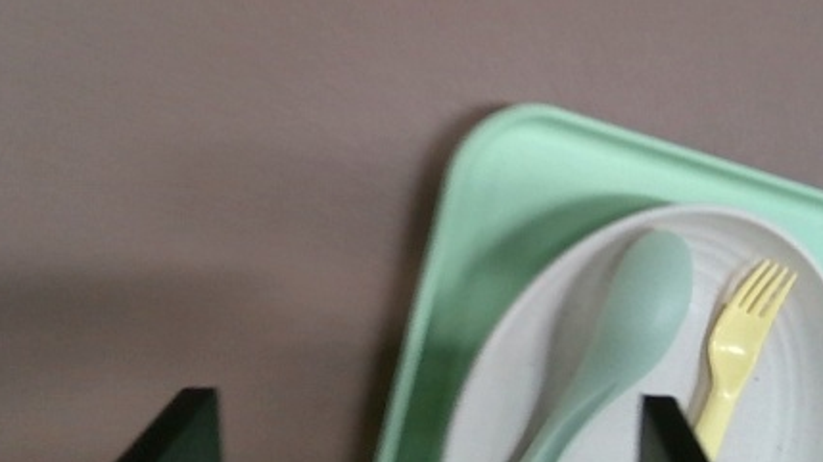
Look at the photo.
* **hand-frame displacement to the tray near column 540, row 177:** right 34 millimeters, up 45 millimeters, forward 118 millimeters
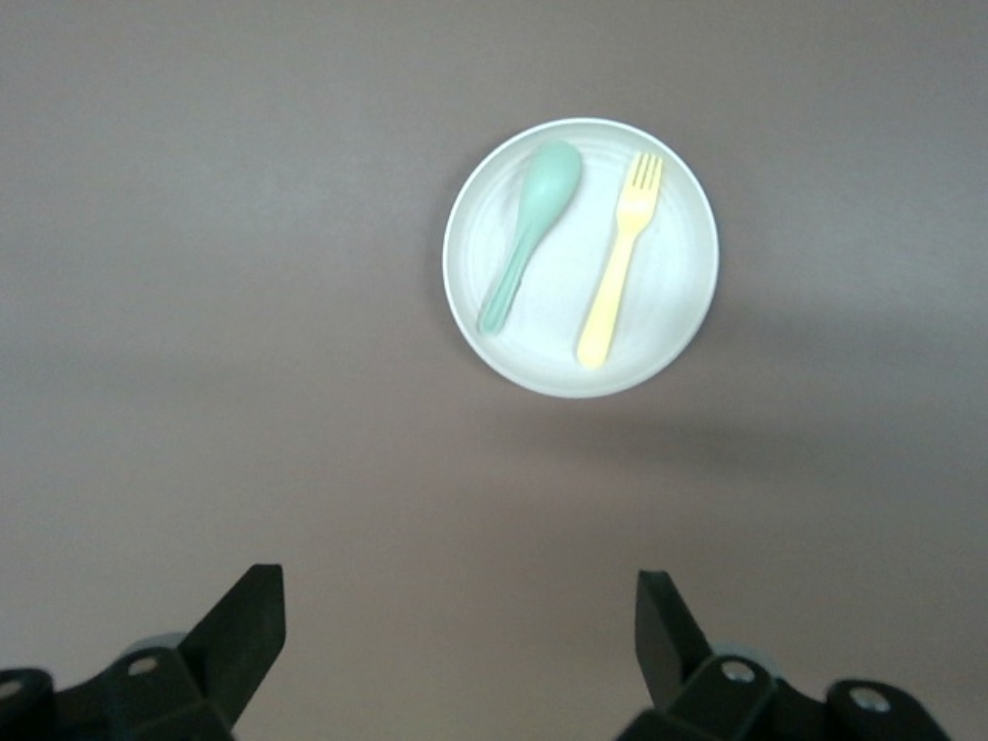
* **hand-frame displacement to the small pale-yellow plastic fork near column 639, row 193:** right 114 millimeters, up 172 millimeters, forward 292 millimeters
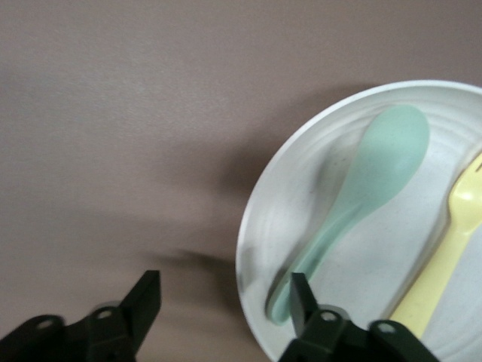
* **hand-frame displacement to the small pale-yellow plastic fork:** right 123 millimeters, down 21 millimeters, forward 23 millimeters
